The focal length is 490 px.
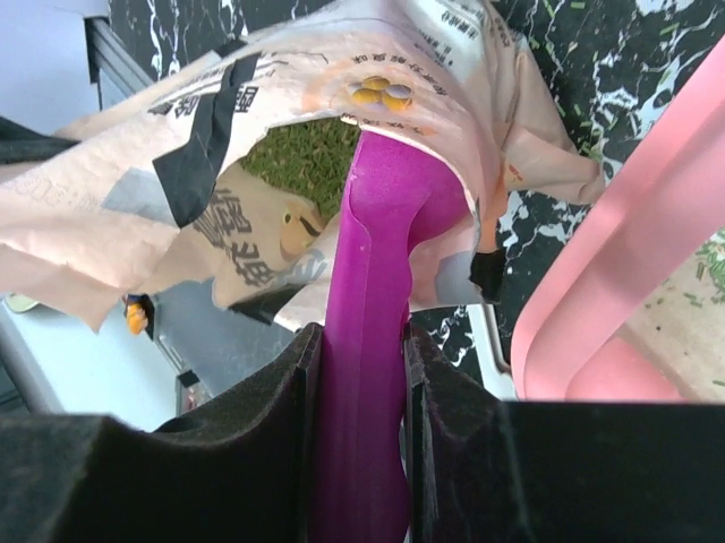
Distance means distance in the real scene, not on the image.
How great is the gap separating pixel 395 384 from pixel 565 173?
0.627 ft

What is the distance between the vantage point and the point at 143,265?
176 mm

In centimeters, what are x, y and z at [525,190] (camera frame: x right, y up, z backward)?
(10.1, 5.0, -30.0)

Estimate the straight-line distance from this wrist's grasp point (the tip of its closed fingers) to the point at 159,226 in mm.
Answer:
88

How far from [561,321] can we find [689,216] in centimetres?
8.3

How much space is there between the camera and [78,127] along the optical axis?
9.70 inches

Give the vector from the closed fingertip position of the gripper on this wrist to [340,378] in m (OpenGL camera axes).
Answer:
(-0.006, -0.006, 0.033)

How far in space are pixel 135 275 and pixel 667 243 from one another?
0.553 feet

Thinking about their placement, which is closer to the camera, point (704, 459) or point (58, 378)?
point (704, 459)

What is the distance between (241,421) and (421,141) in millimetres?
112

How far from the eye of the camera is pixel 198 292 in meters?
0.754

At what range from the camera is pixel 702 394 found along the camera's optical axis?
25.9cm

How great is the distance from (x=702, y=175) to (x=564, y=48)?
0.172 metres

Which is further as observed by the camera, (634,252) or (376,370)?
(634,252)

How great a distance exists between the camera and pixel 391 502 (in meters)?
0.099

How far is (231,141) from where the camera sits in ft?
0.576

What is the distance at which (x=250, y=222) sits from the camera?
249 mm

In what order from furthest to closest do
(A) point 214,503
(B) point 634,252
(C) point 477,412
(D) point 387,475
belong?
1. (B) point 634,252
2. (D) point 387,475
3. (C) point 477,412
4. (A) point 214,503

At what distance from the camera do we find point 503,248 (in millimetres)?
326

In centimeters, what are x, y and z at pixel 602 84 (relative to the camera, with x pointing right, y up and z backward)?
(12.4, 9.7, -24.7)

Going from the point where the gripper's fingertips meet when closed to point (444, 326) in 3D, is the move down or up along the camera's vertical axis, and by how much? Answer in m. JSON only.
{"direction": "down", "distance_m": 0.025}

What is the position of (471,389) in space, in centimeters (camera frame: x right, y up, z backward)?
(2.1, -2.2, -9.1)

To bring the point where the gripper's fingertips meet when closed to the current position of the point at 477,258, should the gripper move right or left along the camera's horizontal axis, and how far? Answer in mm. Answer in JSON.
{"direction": "right", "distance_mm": 40}

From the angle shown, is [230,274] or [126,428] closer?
[126,428]

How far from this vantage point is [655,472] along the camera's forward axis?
3.1 centimetres

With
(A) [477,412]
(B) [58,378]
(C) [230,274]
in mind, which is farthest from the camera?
(B) [58,378]

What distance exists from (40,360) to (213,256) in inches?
101.74
